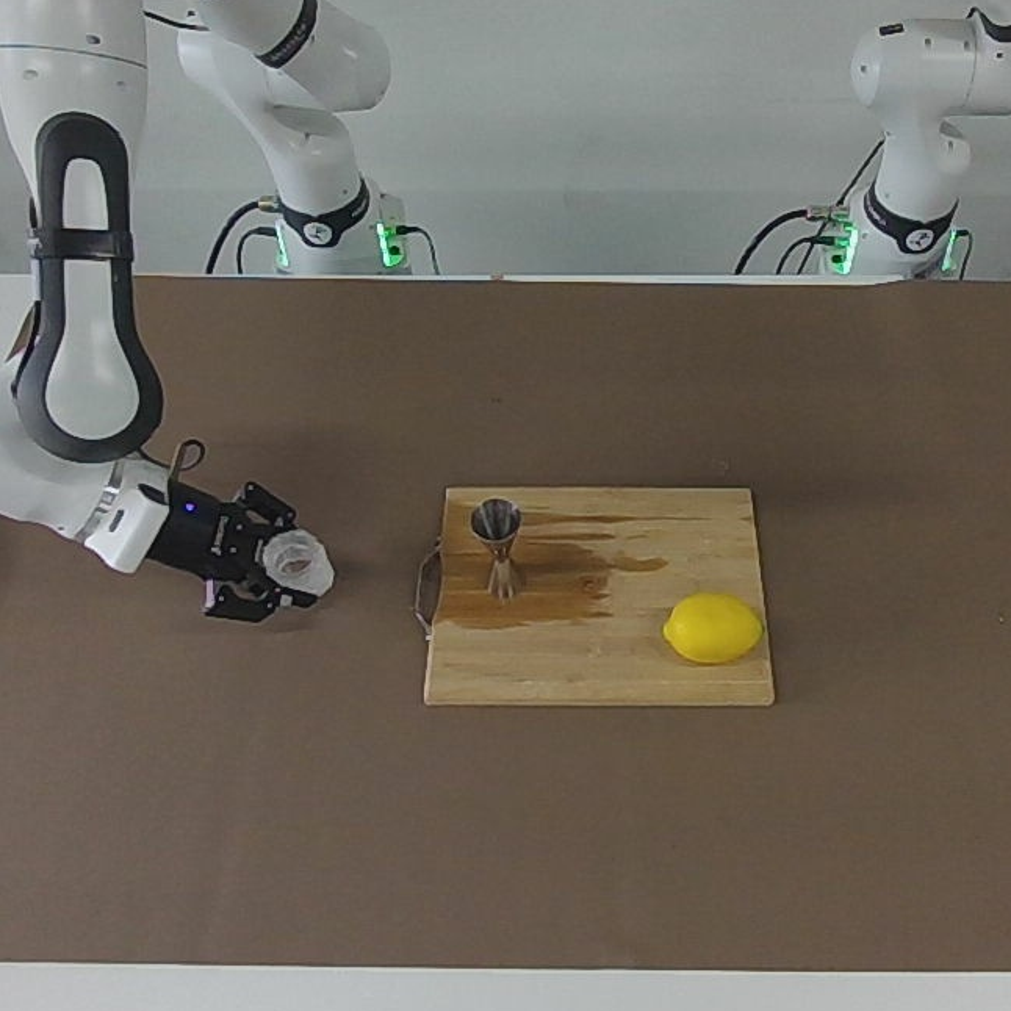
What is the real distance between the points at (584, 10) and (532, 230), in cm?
48.7
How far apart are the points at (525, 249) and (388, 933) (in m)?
1.49
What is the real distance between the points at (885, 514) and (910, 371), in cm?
21.3
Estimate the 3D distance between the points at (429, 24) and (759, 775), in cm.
133.3
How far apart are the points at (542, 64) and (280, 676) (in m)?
1.20
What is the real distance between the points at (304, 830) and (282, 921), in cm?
7.3
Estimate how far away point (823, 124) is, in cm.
178.6
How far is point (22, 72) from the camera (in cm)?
71.9
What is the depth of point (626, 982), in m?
0.78
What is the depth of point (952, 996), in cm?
77.1
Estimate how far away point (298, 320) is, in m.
1.21
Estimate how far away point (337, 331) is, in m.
1.20
